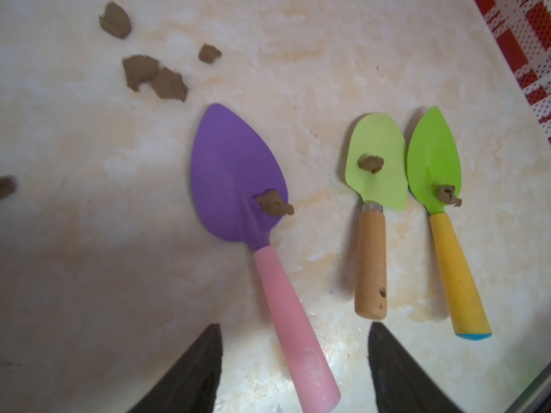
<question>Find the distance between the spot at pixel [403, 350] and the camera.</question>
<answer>3.0 inches.</answer>
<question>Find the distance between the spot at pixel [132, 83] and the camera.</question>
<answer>7.5 inches.</answer>
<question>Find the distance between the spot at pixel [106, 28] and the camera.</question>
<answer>7.9 inches.</answer>
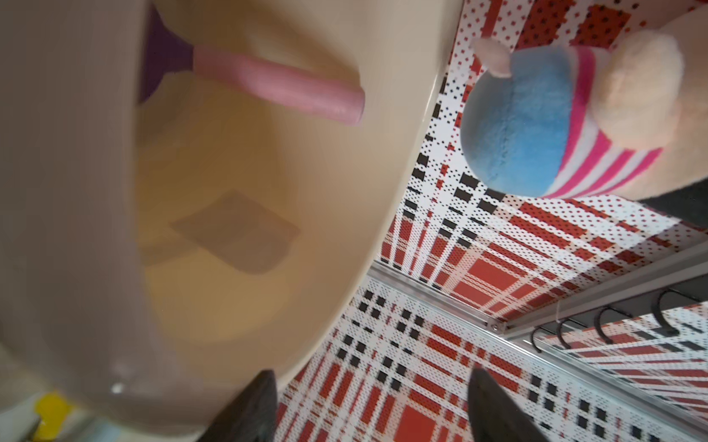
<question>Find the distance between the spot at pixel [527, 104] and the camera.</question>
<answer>4.8 inches.</answer>
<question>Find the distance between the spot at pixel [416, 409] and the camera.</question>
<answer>23.9 inches.</answer>
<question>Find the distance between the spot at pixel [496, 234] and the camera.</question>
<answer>15.8 inches.</answer>
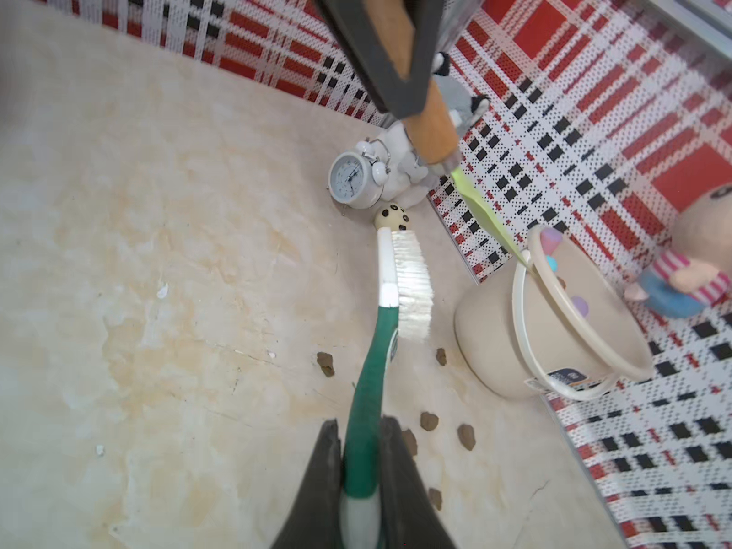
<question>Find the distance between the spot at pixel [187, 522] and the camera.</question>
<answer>8.7 inches.</answer>
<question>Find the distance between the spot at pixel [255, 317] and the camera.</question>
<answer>13.1 inches.</answer>
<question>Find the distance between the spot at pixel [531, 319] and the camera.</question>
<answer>15.1 inches.</answer>
